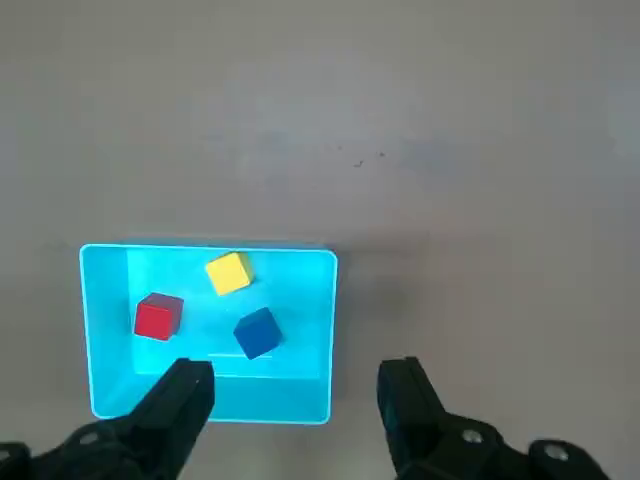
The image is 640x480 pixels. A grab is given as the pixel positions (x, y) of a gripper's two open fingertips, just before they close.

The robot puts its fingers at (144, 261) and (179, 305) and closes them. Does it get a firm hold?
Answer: No

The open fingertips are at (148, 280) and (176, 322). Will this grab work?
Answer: No

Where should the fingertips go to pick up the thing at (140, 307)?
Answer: [[143, 292], [178, 335]]

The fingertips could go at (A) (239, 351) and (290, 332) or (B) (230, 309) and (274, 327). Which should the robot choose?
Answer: A

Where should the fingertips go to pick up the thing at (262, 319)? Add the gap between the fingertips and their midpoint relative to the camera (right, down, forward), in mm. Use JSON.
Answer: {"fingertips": [[228, 329], [288, 334]], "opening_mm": 89, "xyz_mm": [-96, 131, 575]}

